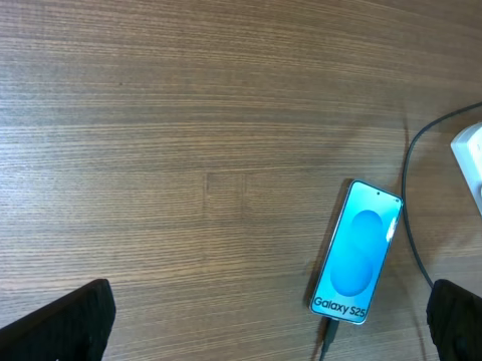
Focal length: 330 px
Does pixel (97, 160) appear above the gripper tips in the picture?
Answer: yes
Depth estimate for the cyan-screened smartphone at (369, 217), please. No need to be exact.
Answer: 35 cm
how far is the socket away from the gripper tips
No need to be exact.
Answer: 38 cm
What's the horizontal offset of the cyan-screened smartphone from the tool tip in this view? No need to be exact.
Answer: 10 cm to the right
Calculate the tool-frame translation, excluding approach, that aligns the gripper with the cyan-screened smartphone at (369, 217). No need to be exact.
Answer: 10 cm to the right and 12 cm down
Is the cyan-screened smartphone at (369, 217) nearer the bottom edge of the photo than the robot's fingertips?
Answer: no
